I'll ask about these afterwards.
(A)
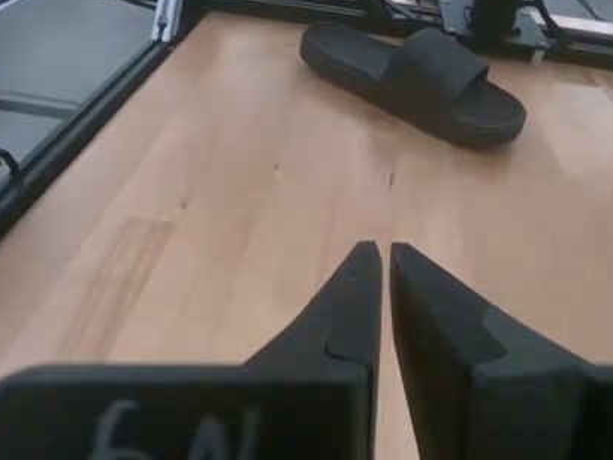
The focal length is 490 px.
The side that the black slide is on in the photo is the right.
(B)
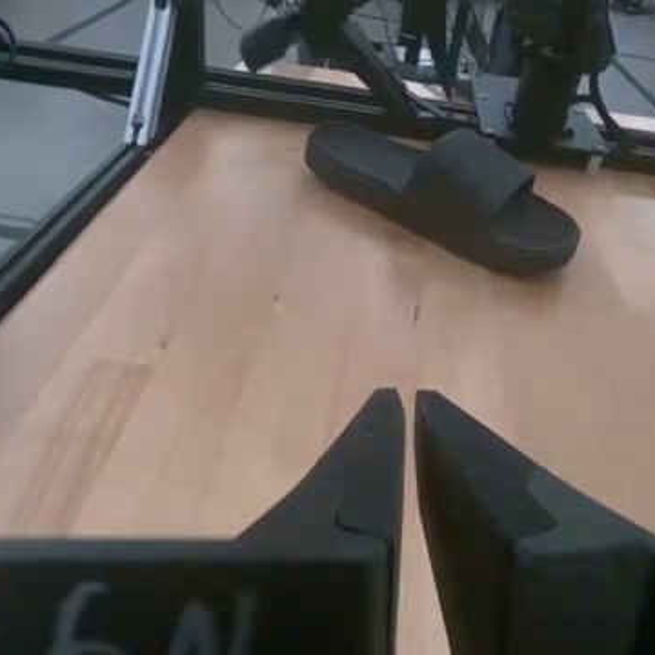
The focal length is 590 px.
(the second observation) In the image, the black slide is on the right.
